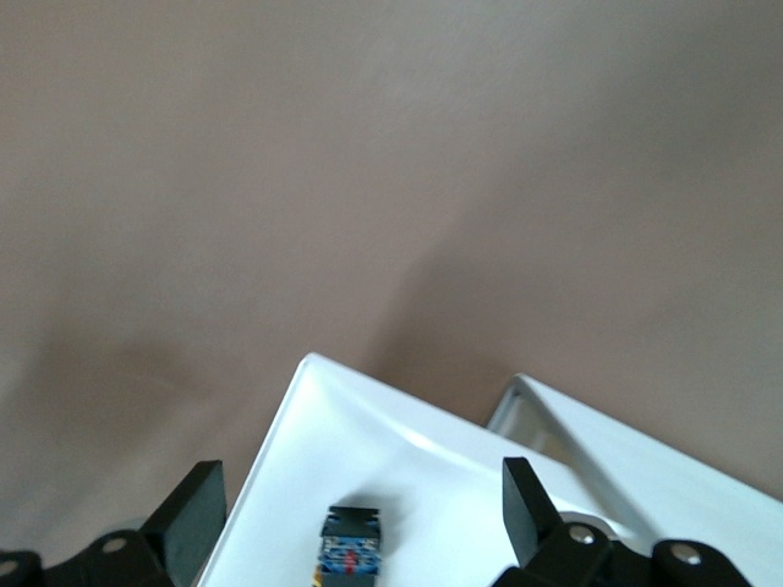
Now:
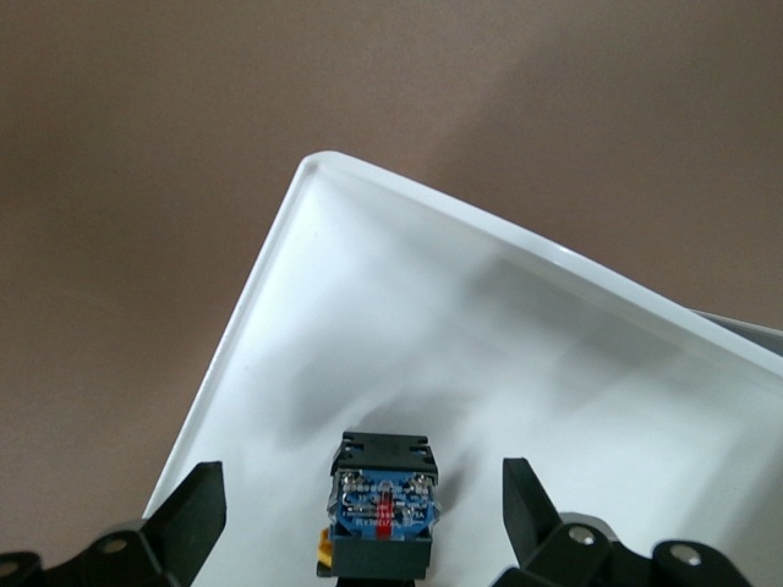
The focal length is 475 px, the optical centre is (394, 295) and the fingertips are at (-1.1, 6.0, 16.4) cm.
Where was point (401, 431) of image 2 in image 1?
[364, 505]
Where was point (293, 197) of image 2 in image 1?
[298, 379]
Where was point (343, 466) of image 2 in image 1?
[326, 534]
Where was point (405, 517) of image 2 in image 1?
[361, 563]
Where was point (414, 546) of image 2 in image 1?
[366, 579]
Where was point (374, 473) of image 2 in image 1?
[343, 538]
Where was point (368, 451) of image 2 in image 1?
[342, 522]
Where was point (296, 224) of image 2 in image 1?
[299, 395]
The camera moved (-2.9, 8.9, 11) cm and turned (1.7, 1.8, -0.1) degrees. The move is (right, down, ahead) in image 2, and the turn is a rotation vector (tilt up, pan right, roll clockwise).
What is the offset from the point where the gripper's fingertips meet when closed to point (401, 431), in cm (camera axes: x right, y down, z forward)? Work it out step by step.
Match in image 1: (364, 505)
Lens distortion: small
Corrected for the turn = (364, 505) rotated by (-1.7, -1.8, 0.1) degrees = (348, 523)
Parallax in y = 523 - 431 = 92 px
Pixels from centre = 523 - 295 = 228 px
Depth = (focal length · move down - pixels from centre · move ahead) / parallax = (475 · 8.9 - 228 · 11) / 92 = (4227.5 - 2508) / 92 = 1719.5 / 92 = 18.7 cm
Right of the camera = (x - centre x) · depth / focal length = (401 - 394) · 18.7 / 475 = 0.3 cm
Down from the camera = (y - centre y) · depth / focal length = (431 - 295) · 18.7 / 475 = 5.4 cm
From the fingertips = (right, down, depth) - fingertips = (0.3, 5.4, 18.7) - (-1.1, 6.0, 16.4) = (1.4, -0.6, 2.3) cm
Between the fingers? no
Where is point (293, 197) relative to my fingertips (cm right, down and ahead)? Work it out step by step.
Match in image 1: (298, 379)
Lens distortion: small
Corrected for the turn = (298, 379) rotated by (-1.7, -1.8, 0.1) degrees = (282, 394)
Parallax in y = 394 - 197 = 197 px
Pixels from centre = 394 - 295 = 99 px
Depth = (focal length · move down - pixels from centre · move ahead) / parallax = (475 · 8.9 - 99 · 11) / 197 = (4227.5 - 1089) / 197 = 3138.5 / 197 = 15.9 cm
Right of the camera = (x - centre x) · depth / focal length = (293 - 394) · 15.9 / 475 = -3.4 cm
Down from the camera = (y - centre y) · depth / focal length = (197 - 295) · 15.9 / 475 = -3.3 cm
From the fingertips = (right, down, depth) - fingertips = (-3.4, -3.3, 15.9) - (-1.1, 6.0, 16.4) = (-2.3, -9.3, -0.5) cm
Between the fingers? no
